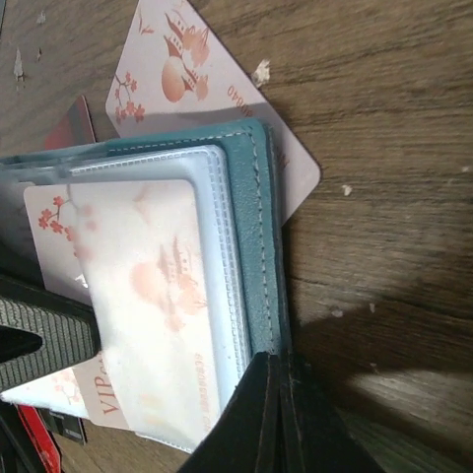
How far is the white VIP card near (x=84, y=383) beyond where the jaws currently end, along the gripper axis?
Approximately 2.7cm
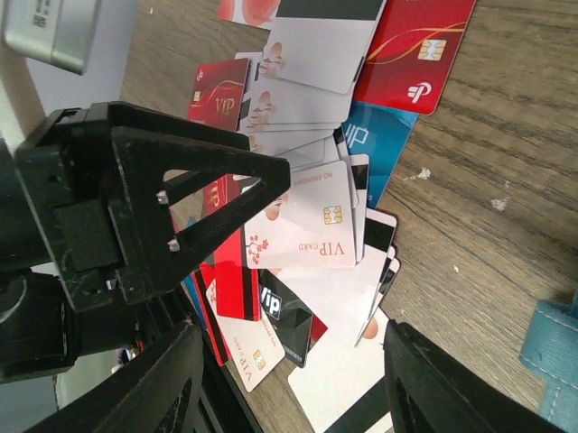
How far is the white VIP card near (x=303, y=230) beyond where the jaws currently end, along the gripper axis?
Approximately 10.6cm
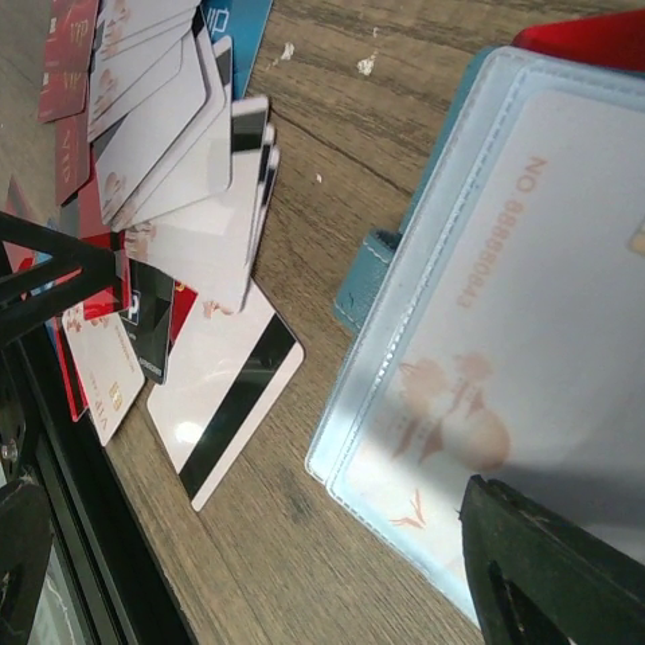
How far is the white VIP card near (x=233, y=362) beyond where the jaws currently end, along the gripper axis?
Approximately 8.4cm
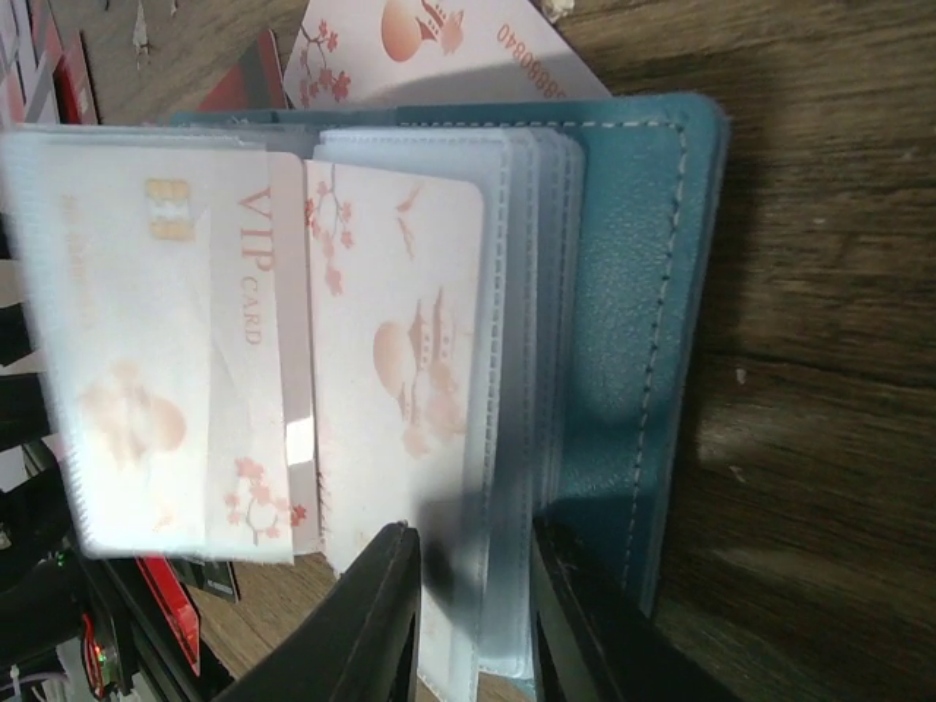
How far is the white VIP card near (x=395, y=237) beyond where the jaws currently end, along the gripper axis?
Approximately 1.2cm
